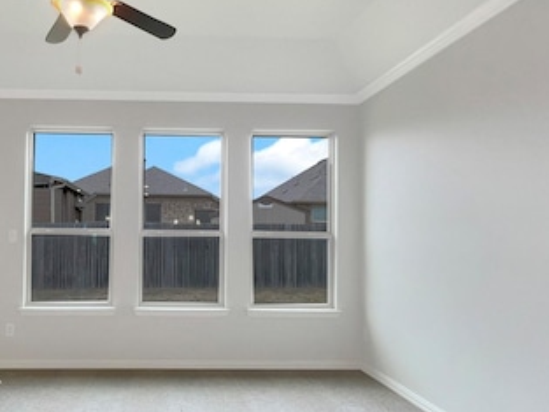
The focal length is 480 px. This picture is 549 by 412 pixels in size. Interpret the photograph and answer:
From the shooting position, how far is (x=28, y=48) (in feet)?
12.1

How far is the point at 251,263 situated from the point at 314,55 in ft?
6.28

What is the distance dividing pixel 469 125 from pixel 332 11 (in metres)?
1.21

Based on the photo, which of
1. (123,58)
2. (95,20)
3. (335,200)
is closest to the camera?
(95,20)

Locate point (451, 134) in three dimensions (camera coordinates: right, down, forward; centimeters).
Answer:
(109, -46, 350)

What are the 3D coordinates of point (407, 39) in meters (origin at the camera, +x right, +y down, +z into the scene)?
(0.88, -1.17, 3.74)

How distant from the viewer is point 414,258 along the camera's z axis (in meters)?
3.86

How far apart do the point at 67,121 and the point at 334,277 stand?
9.46 feet

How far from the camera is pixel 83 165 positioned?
437 cm

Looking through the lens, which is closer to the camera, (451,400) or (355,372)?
(451,400)

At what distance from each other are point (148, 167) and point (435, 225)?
2.47 m

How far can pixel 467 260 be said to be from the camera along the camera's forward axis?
130 inches

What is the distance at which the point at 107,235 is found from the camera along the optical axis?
4.33 meters

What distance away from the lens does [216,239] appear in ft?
15.1

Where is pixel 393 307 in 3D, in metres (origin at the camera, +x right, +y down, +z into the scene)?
(0.89, 0.82, 4.15)

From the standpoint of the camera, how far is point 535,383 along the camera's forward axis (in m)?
2.80

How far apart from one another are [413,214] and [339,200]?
0.96m

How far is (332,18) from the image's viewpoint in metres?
3.76

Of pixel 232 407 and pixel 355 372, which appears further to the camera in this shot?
pixel 355 372

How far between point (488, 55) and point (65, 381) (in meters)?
3.76

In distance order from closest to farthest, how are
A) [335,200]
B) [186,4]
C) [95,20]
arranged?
[95,20]
[186,4]
[335,200]

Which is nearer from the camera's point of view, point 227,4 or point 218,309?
point 227,4

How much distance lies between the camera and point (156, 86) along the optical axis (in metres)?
4.29
